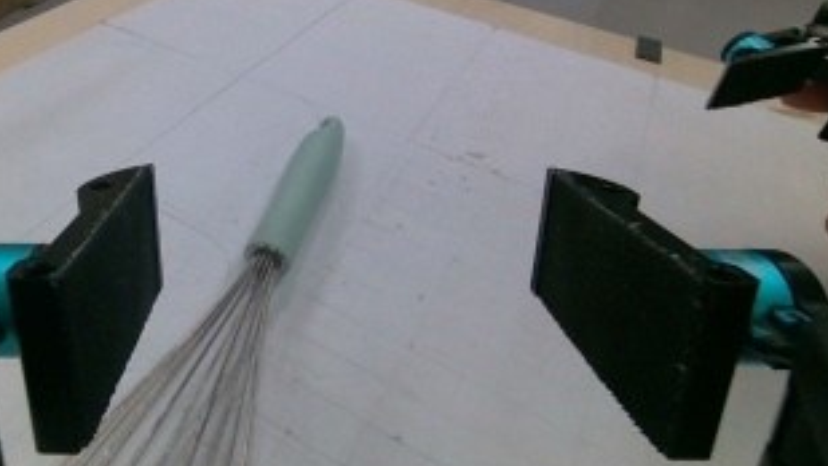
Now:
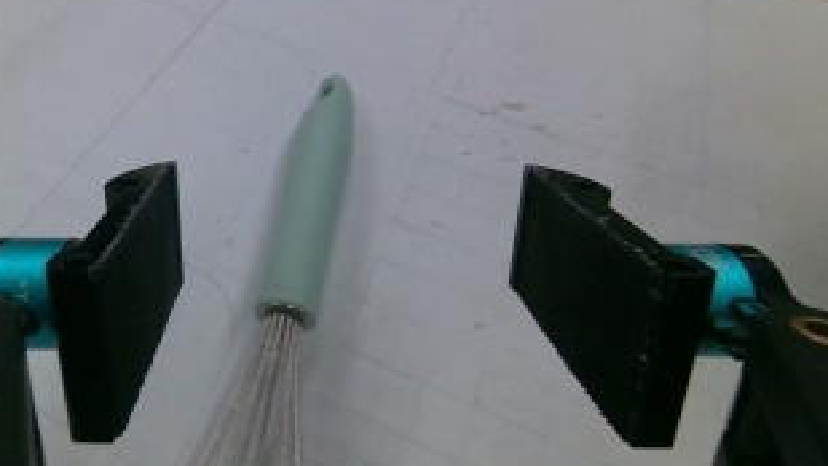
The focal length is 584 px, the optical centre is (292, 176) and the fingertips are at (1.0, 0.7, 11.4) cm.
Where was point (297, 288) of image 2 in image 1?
[279, 238]
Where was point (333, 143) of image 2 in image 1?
[324, 157]
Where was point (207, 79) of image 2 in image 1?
[234, 115]
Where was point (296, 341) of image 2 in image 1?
[272, 278]
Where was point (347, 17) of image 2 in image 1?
[351, 83]
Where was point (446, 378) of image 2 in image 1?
[388, 327]
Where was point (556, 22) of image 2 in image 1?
[522, 102]
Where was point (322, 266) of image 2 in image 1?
[301, 236]
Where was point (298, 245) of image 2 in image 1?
[284, 212]
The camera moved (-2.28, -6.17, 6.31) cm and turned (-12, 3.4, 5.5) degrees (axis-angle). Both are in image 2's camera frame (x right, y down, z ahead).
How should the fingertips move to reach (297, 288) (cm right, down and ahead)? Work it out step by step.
In image 1: (279, 238)
Lens distortion: small
Corrected for the turn = (279, 238) rotated by (12, -3.4, -5.5) degrees = (244, 118)
Disparity in y = 118 - 288 = -170 px
Pixels from centre = 118 - 176 = -58 px
Depth = (focal length · move down - pixels from centre · move ahead) / disparity = (584 · (-6.17) - (-58) · 6.31) / (-170) = (-3603.28 - (-365.98)) / (-170) = -3237.3 / (-170) = 19.0 cm
Right of the camera = (x - centre x) · depth / focal length = (297 - 292) · 19.0 / 584 = 0.2 cm
Down from the camera = (y - centre y) · depth / focal length = (288 - 176) · 19.0 / 584 = 3.6 cm
From the fingertips = (right, down, depth) - fingertips = (0.2, 3.6, 19.0) - (1.0, 0.7, 11.4) = (-0.8, 2.9, 7.6) cm
Between the fingers? no
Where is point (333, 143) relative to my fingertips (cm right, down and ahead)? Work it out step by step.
In image 1: (324, 157)
Lens distortion: small
Corrected for the turn = (324, 157) rotated by (12, -3.4, -5.5) degrees = (282, 31)
Disparity in y = 31 - 143 = -112 px
Pixels from centre = 31 - 176 = -145 px
Depth = (focal length · move down - pixels from centre · move ahead) / disparity = (584 · (-6.17) - (-145) · 6.31) / (-112) = (-3603.28 - (-914.95)) / (-112) = -2688.33 / (-112) = 24.0 cm
Right of the camera = (x - centre x) · depth / focal length = (333 - 292) · 24.0 / 584 = 1.7 cm
Down from the camera = (y - centre y) · depth / focal length = (143 - 176) · 24.0 / 584 = -1.4 cm
From the fingertips = (right, down, depth) - fingertips = (1.7, -1.4, 24.0) - (1.0, 0.7, 11.4) = (0.7, -2.1, 12.6) cm
Between the fingers? no
